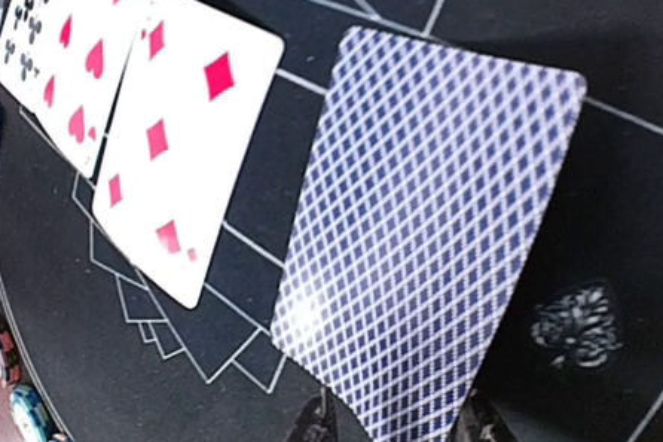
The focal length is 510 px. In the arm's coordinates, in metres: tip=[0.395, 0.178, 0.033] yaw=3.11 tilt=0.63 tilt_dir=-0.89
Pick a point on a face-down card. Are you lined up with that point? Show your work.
Face-down card: pixel (427, 253)
Spot straight below the gripper: (407, 407)
Gap right in the picture ~ 0.004 m
Gap up in the picture ~ 0.034 m
Picture right, in the arm's axes = (cos(yaw), sin(yaw)) = (cos(3.11), sin(3.11)) = (-1.000, 0.032)
Picture up, in the arm's axes = (-sin(yaw), cos(yaw)) = (-0.032, -1.000)
Move = gap right * picture right + gap up * picture up = 0.004 * (-1.000, 0.032) + 0.034 * (-0.032, -1.000) = (-0.005, -0.034) m
New position = tip + move = (0.395, 0.178) + (-0.005, -0.034) = (0.390, 0.144) m
Length of the move = sqrt((-0.005)**2 + (-0.034)**2) = 0.034 m
Lined up (within 0.02 m)? 0.034 >= 0.02, so no
